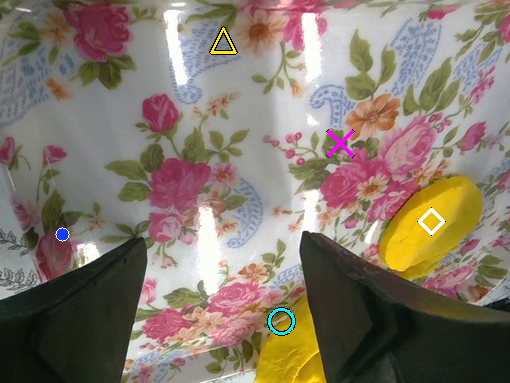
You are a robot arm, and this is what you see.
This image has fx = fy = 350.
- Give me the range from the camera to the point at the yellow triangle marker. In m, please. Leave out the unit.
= 0.113
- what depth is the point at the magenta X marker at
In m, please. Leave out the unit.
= 0.155
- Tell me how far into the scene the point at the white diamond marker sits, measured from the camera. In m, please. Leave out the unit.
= 0.200
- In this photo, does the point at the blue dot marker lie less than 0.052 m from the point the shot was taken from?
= no
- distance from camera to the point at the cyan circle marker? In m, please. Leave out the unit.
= 0.227
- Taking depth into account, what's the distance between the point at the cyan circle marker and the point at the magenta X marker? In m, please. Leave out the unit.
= 0.128
